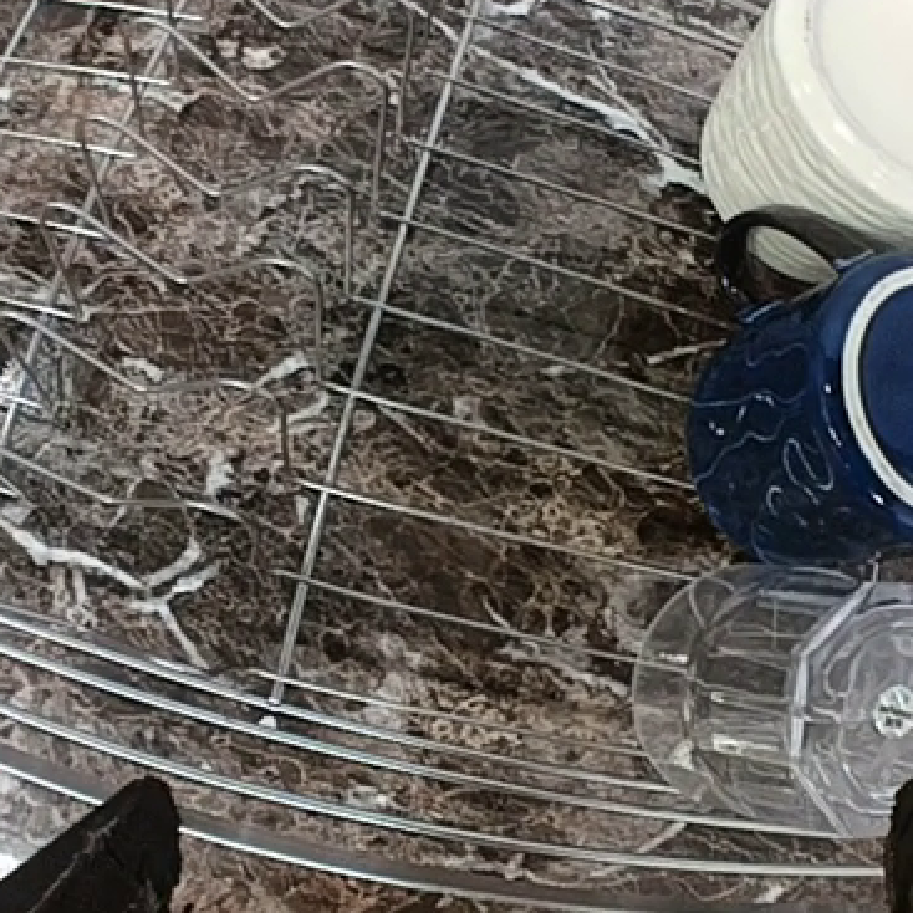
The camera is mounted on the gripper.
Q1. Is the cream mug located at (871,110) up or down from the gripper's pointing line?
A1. up

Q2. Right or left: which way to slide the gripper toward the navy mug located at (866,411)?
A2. right

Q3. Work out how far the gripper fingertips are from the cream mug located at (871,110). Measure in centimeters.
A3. 21.2

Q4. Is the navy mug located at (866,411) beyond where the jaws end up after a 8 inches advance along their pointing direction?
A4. No.

